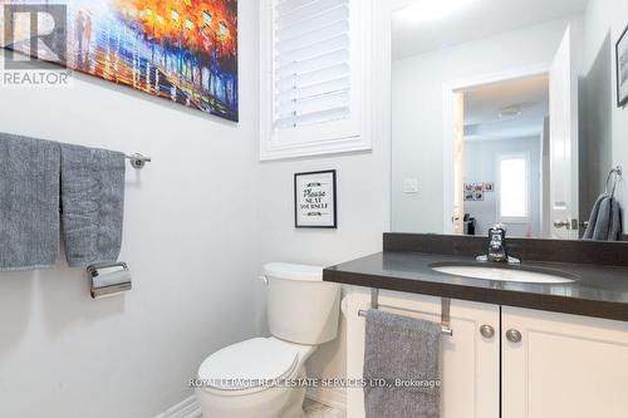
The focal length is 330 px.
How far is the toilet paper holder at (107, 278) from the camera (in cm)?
119.0
